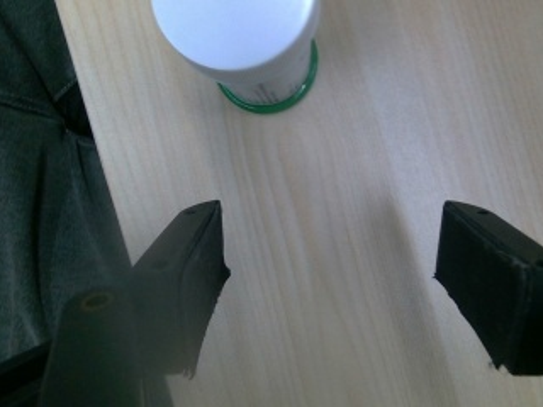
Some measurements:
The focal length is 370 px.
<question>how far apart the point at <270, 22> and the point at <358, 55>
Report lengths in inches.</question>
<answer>2.6 inches</answer>
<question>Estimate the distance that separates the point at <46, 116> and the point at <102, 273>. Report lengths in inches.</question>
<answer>4.4 inches</answer>
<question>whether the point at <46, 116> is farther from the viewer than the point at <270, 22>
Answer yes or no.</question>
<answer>Yes</answer>
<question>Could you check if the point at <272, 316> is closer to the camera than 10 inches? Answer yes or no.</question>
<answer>Yes</answer>
